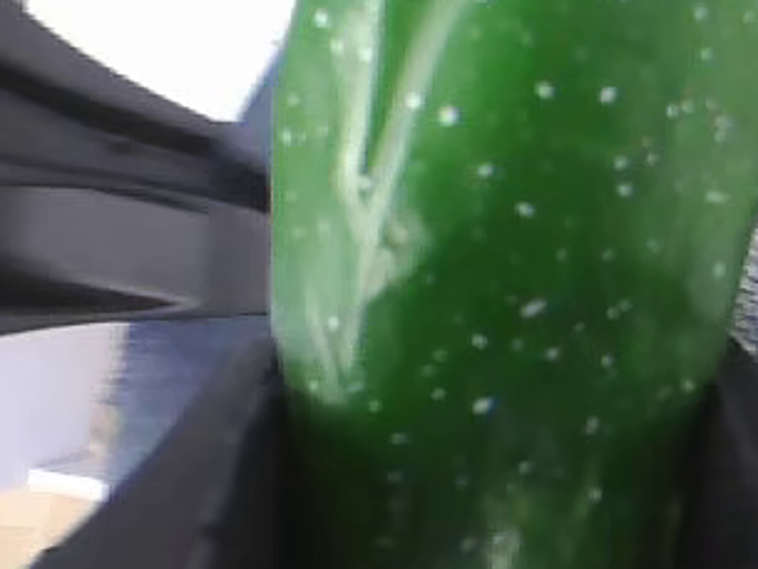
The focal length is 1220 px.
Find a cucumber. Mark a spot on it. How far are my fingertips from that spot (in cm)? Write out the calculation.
Where the fingertips would meet: at (481, 417), depth ~ 12.1 cm
Cucumber: at (550, 43), depth ~ 8.5 cm
Ahead = object depth - fingertip depth = 8.5 - 12.1 = -3.6 cm
Right of the fingertips ~ 0.5 cm
Down from the fingertips ~ -3.4 cm
Distance = sqrt(ahead**2 + right**2 + down**2) = sqrt((-3.6)**2 + 0.5**2 + (-3.4)**2) = 5.0 cm
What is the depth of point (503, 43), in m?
0.085
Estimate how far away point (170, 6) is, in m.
0.553
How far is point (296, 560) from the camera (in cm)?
10.5
